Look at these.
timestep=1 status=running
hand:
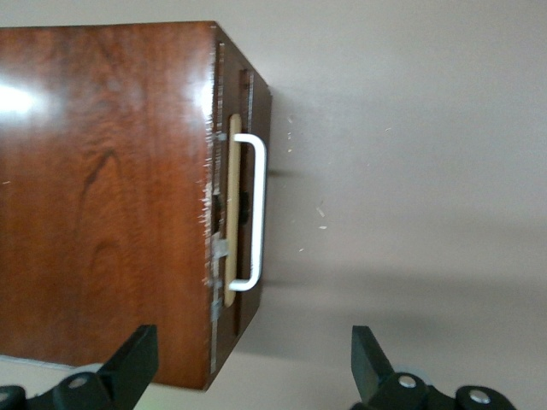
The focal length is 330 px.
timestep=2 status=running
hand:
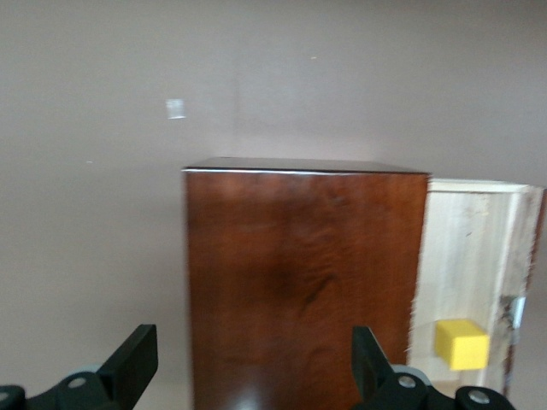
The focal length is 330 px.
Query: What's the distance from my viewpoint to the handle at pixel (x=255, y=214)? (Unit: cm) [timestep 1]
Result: Maybe 34.1 centimetres.
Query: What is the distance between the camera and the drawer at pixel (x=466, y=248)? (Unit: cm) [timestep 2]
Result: It's 46.5 centimetres away.
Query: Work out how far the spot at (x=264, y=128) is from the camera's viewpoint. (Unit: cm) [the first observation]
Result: The spot at (x=264, y=128) sits about 45.4 centimetres away.
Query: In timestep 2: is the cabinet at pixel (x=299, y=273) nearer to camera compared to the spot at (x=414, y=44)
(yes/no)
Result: yes
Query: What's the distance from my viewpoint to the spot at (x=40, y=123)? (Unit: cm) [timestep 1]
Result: Close to 32.1 centimetres.
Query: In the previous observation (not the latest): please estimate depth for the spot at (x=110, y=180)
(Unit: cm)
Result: The spot at (x=110, y=180) sits about 31.4 centimetres away.
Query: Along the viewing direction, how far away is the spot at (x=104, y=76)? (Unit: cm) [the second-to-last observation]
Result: Estimated at 30.4 centimetres.
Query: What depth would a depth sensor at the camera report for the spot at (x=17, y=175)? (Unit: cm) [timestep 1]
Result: The spot at (x=17, y=175) sits about 33.2 centimetres away.
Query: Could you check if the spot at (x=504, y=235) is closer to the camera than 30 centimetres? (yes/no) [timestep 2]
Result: no
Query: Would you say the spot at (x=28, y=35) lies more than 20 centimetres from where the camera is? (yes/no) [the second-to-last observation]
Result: yes
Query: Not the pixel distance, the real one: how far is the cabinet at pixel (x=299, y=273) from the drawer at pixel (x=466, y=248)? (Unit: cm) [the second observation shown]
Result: Approximately 26.5 centimetres.
